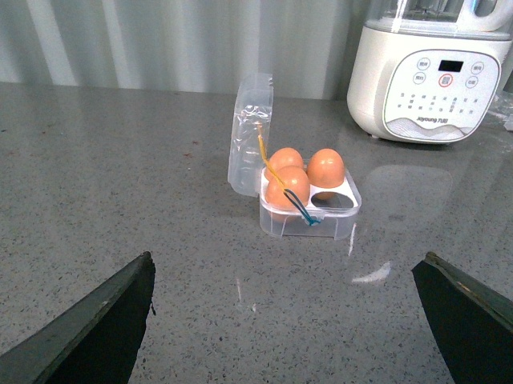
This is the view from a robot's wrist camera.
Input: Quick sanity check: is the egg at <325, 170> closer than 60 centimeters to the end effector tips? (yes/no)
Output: yes
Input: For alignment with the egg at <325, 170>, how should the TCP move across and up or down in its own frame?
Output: 6.4 centimeters right; 7.4 centimeters down
